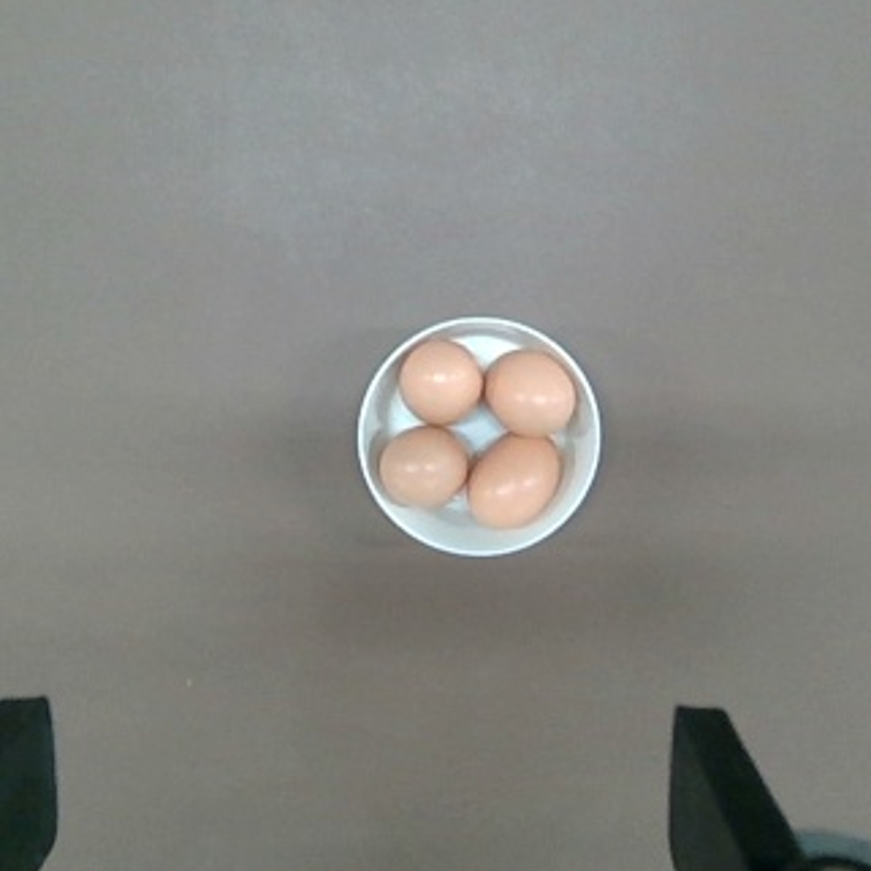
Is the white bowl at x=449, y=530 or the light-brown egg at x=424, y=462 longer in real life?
the white bowl
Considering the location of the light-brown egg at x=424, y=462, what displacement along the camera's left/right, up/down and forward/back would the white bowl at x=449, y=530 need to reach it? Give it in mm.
left 12 millimetres, up 36 millimetres, back 14 millimetres
